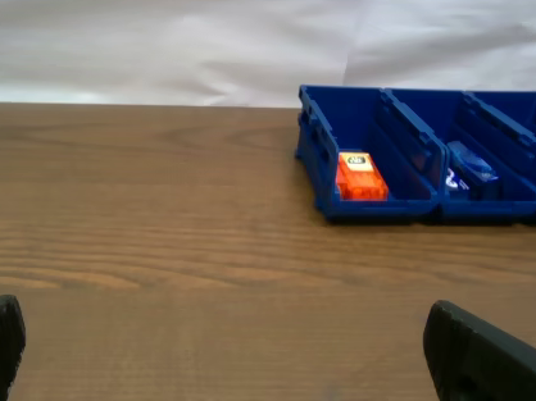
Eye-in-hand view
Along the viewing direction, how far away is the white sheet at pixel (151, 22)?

Approx. 0.56 m.

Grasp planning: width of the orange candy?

Approx. 0.04 m.

